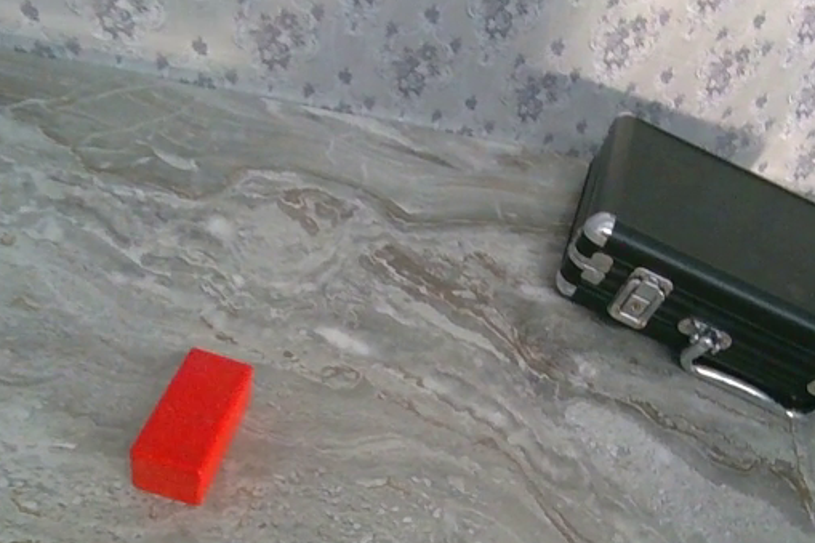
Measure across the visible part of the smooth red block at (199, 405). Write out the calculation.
Real size ≈ 6.4 cm
Opposite edges: (158, 493), (222, 357)
Size in pixels = sqrt((222 - 158)^2 + (493 - 357)^2) = 150 px
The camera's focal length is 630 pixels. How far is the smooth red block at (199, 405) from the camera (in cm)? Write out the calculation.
Depth = focal length * real size / size in pixels = 630 * 6.4 / 150 = 26.9 cm
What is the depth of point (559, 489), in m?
0.333
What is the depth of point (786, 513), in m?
0.371
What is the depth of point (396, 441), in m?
0.321
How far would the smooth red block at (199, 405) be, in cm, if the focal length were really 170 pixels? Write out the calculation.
Depth = focal length * real size / size in pixels = 170 * 6.4 / 150 = 7.3 cm
